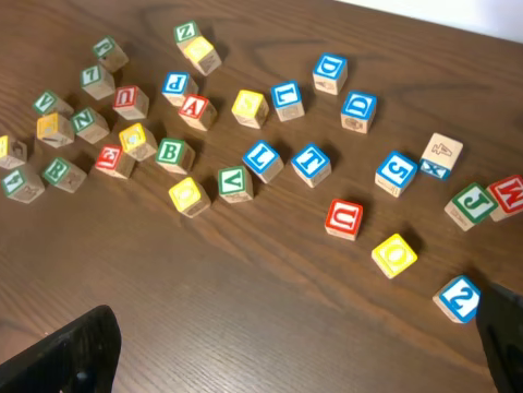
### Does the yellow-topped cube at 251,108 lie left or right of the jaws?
Confirmed: left.

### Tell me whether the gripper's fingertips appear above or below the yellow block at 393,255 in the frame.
In the frame, the gripper's fingertips are below the yellow block at 393,255.

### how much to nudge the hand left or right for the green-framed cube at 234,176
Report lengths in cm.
It comes to 5.6 centimeters left.

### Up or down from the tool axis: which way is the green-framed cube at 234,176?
It's down in the gripper's frame.

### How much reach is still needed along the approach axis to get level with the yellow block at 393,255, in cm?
19.9 centimeters along the approach axis.

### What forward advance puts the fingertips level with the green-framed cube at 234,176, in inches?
11.0 inches forward.

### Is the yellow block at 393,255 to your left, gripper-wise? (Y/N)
N

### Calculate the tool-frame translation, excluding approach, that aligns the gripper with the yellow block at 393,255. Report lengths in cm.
Go 9.8 centimeters right and 11.3 centimeters down.

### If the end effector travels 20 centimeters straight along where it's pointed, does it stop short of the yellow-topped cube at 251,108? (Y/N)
Y

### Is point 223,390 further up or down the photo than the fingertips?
In the photo, point 223,390 appears further down.

